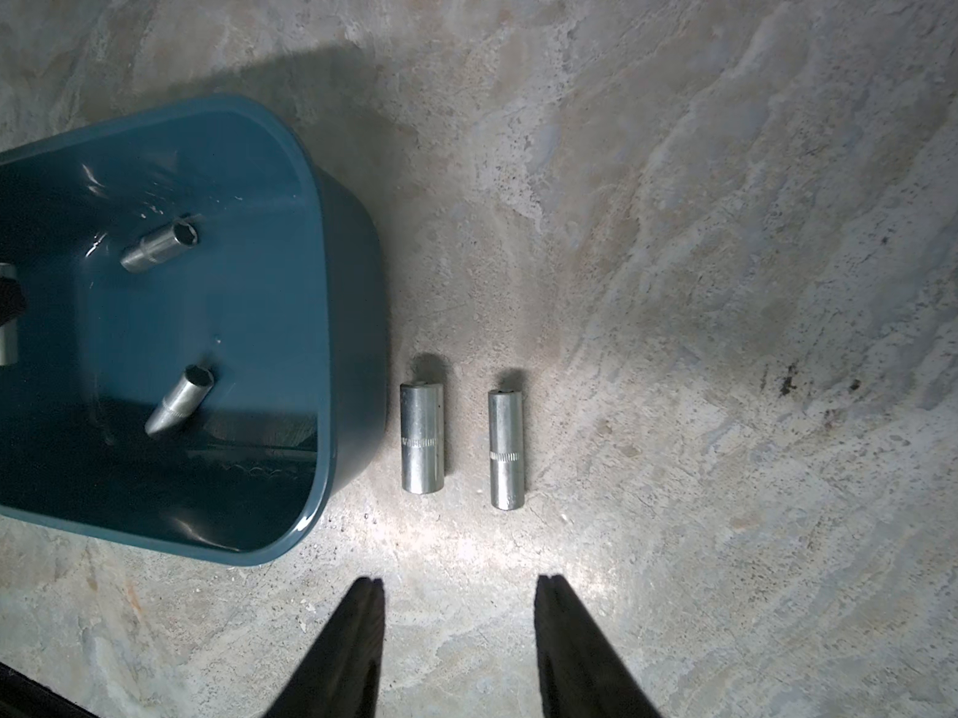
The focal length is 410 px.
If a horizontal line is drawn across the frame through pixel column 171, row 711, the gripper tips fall above it.
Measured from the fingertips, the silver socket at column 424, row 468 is 8.8 cm away.
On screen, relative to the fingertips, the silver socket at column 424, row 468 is higher.
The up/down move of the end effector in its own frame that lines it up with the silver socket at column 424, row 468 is 3.2 cm down.
